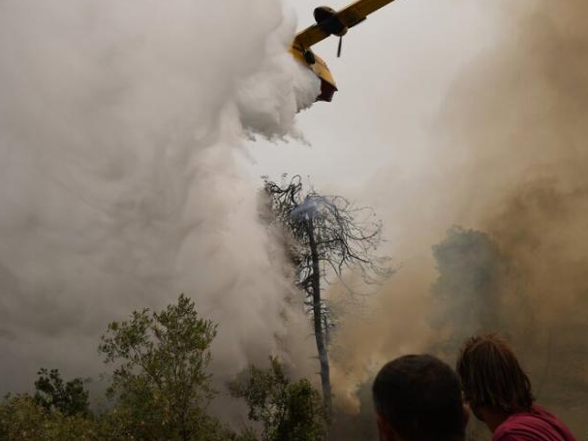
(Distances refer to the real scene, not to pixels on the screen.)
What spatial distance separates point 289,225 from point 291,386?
872cm

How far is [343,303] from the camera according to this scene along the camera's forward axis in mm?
18716

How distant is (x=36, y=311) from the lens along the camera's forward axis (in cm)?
1228

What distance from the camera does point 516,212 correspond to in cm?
1901

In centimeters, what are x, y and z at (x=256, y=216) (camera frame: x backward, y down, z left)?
(-1559, -10, 96)

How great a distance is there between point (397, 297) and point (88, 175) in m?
10.7

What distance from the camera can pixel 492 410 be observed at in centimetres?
250

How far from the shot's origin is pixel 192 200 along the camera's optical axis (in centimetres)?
1298

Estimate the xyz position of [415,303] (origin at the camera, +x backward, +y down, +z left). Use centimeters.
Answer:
(-1901, 261, -379)

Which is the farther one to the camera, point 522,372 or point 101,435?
point 101,435

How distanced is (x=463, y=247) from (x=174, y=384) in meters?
13.1

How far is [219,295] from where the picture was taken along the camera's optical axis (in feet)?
43.7

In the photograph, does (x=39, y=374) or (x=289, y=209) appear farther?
(x=289, y=209)

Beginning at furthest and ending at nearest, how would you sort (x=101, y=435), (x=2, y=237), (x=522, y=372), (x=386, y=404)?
(x=2, y=237) → (x=101, y=435) → (x=522, y=372) → (x=386, y=404)

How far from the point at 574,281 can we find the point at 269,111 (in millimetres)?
10610

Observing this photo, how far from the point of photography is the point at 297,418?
9.77 m

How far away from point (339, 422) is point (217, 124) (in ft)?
32.3

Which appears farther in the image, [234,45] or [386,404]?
[234,45]

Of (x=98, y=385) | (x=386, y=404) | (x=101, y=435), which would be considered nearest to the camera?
(x=386, y=404)

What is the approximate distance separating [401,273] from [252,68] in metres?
8.90

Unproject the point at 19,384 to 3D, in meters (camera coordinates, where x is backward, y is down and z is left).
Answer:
(-13.38, 3.57, 5.98)

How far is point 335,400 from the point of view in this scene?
18.2 m

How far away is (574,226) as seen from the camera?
18.5m
